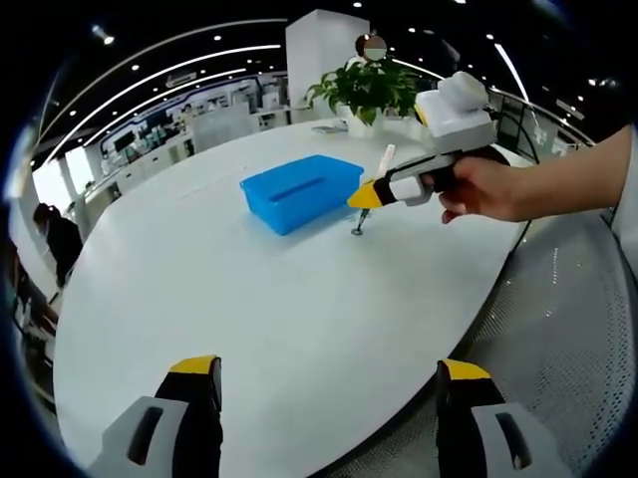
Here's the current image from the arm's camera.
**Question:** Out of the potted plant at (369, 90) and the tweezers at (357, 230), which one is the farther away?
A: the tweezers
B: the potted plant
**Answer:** B

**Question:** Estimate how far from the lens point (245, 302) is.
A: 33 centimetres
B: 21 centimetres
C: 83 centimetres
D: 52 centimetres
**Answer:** B

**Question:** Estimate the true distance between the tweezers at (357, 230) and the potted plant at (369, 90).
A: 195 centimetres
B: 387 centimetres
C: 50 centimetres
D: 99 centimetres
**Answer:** C

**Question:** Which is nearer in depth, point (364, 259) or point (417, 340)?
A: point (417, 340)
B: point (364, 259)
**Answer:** A

